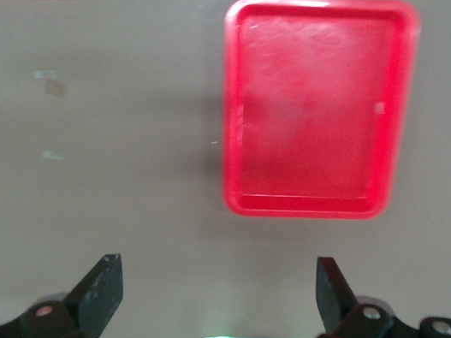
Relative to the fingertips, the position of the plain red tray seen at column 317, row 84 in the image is higher.
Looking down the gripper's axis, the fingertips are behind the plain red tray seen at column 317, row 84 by 0.352 m.
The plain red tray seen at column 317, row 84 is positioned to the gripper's right.
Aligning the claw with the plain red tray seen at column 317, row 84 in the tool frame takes 0.124 m right and 0.109 m up.
